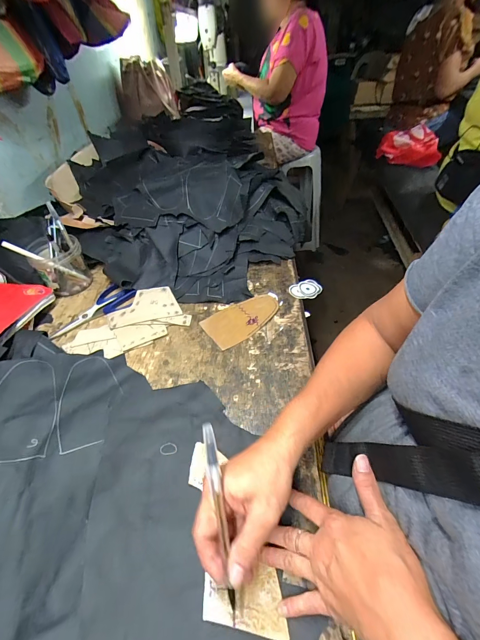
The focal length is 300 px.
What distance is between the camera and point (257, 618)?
0.862ft

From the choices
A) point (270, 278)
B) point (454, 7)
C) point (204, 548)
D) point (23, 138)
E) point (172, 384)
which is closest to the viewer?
point (204, 548)

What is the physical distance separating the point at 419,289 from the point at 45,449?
1.484ft

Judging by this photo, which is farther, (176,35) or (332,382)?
(176,35)

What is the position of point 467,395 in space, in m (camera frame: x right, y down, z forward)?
(0.146, 0.049, 0.192)

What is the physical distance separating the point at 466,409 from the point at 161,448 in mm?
318

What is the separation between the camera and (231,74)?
137.9 centimetres

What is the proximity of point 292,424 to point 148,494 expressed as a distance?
0.184 metres

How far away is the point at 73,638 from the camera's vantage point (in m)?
0.257

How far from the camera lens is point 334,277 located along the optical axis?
1.813 meters

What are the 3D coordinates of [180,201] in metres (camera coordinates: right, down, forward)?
(-0.124, -0.246, 0.619)

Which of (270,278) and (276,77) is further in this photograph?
(276,77)

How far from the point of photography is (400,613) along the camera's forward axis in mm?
190

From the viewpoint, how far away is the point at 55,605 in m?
0.274

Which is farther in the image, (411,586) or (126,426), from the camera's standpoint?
(126,426)

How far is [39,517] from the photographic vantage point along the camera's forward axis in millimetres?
324

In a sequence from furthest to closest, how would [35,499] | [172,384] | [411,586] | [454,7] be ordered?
[454,7] → [172,384] → [35,499] → [411,586]

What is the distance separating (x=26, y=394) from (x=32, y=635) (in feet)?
0.822

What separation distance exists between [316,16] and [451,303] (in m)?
1.633

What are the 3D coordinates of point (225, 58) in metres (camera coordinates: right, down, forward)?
(-0.072, -1.308, 1.495)

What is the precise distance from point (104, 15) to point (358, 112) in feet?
7.447

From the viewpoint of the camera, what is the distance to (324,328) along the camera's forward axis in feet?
4.996

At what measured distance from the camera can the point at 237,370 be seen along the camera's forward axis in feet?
1.482
